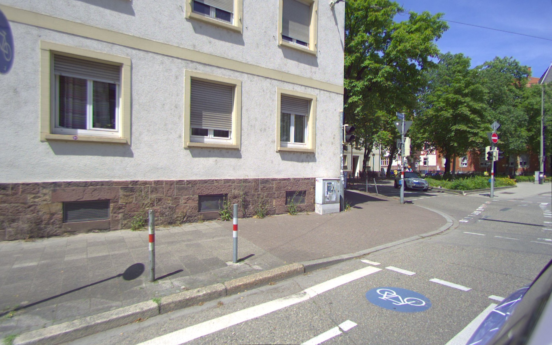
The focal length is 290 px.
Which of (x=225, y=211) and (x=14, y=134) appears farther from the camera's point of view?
(x=225, y=211)

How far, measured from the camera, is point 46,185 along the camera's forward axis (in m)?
5.39

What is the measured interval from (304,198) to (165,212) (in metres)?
4.23

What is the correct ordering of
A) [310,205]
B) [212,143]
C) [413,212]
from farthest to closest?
[413,212] > [310,205] > [212,143]

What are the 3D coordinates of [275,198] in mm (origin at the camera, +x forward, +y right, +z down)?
(8283, 85, 818)

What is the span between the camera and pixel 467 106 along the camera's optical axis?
22.9m

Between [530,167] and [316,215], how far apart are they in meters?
64.3

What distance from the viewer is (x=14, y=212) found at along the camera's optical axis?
5112mm

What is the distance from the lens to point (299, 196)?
8816 millimetres

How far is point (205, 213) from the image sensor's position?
280 inches

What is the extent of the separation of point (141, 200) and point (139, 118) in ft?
5.71

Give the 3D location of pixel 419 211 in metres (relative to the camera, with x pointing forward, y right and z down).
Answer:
(10.86, 5.60, 1.56)

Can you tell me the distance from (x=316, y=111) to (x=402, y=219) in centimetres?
422

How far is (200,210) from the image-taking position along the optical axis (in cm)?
708

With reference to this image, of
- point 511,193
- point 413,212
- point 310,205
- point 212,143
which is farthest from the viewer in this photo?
point 511,193

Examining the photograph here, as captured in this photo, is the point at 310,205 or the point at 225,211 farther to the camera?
the point at 310,205

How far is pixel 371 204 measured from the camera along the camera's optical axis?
11.9 m

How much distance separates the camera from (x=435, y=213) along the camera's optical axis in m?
10.6

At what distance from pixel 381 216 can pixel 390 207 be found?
8.36ft

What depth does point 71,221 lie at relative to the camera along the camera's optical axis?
18.4ft

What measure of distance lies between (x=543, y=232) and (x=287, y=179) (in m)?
6.60

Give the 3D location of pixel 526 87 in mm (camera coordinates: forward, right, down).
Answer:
(37135, 33097, -10222)

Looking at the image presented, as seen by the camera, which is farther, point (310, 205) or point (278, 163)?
point (310, 205)
